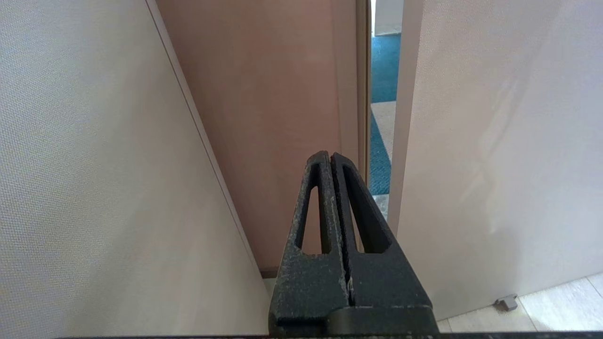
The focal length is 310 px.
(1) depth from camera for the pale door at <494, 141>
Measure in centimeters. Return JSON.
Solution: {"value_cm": 44.8}
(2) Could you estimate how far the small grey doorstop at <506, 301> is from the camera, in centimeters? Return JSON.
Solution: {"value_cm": 81.3}
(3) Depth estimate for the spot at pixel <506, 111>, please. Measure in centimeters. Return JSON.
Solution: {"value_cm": 41.7}
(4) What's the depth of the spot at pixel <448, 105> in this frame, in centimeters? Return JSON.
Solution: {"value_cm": 39.5}
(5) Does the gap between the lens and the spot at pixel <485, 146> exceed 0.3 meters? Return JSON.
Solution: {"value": true}
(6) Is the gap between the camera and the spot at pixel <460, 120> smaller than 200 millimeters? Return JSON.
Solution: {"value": false}
